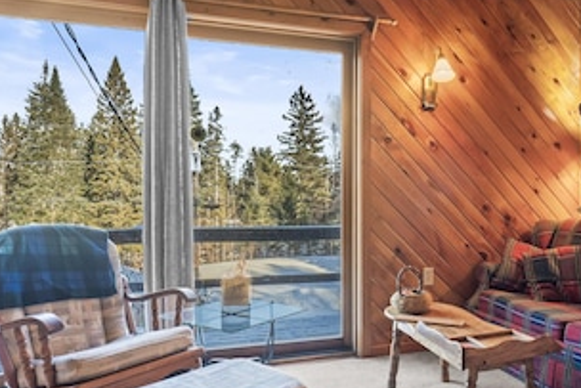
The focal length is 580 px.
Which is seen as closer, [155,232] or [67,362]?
[67,362]

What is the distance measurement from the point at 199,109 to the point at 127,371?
1888 mm

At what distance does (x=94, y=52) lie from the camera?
3.72 meters

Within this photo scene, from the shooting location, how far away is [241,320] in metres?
3.32

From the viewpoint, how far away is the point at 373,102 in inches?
153

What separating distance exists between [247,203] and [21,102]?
1.40 metres

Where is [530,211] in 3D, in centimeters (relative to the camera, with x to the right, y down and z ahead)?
(183, 13, 414)

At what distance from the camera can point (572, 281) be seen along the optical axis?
3.36 m

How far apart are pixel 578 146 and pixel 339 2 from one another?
2165mm

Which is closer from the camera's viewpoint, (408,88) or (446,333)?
(446,333)

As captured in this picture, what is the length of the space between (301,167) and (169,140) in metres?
0.93

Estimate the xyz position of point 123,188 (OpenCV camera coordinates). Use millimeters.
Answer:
(-972, -28, 3708)

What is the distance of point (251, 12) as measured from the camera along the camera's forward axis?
373 cm

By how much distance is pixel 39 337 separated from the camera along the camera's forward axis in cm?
233

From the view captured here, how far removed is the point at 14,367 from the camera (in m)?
2.44

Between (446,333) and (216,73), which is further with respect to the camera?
(216,73)

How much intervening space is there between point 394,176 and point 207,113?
1294mm

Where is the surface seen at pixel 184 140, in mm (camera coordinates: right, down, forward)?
(-592, -309, 3555)

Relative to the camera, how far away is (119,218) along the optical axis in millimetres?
3706

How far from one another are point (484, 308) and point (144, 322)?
2.13 metres

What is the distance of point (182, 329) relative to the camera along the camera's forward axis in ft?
8.70
